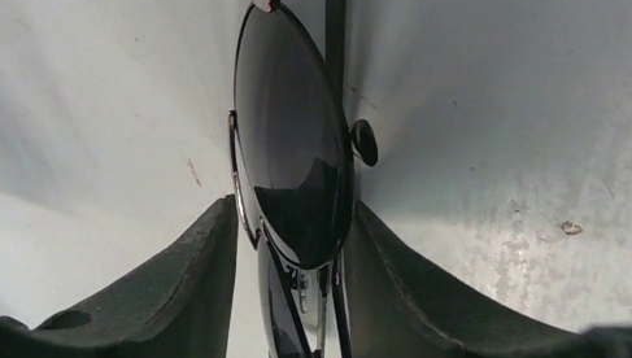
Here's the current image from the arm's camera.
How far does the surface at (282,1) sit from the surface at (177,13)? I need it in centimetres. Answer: ~3.1 centimeters
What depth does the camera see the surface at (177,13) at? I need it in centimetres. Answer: ~13.2 centimeters
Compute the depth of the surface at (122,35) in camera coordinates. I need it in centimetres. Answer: ~14.5 centimeters
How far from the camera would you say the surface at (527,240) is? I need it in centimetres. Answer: ~13.2 centimeters
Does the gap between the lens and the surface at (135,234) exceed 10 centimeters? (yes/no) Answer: yes
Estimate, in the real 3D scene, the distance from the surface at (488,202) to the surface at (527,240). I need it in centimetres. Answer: ~1.3 centimeters
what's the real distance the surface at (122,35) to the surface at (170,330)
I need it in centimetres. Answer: ~10.0 centimeters
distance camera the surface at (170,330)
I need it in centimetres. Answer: ~7.0 centimeters
